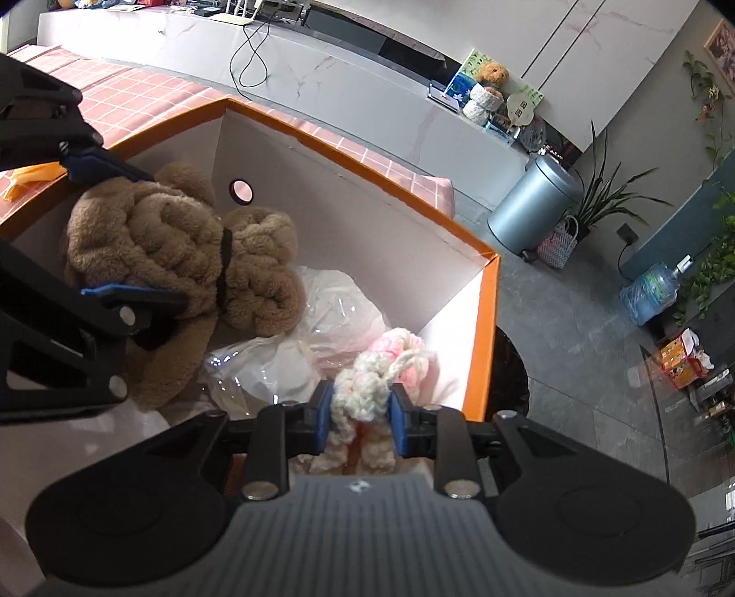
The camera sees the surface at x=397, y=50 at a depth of 48.4 inches.
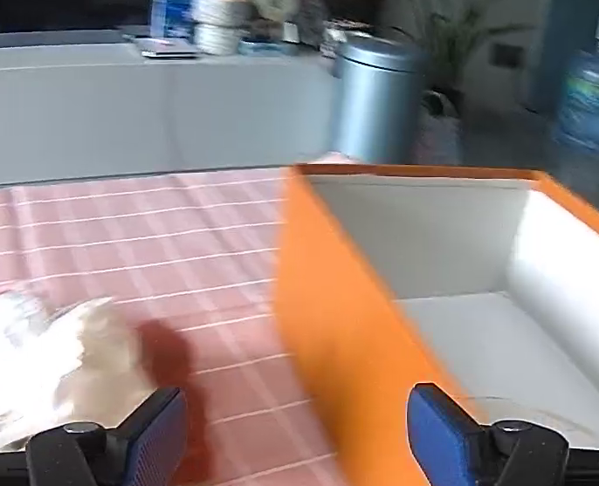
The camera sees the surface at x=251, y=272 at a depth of 20.5 inches.
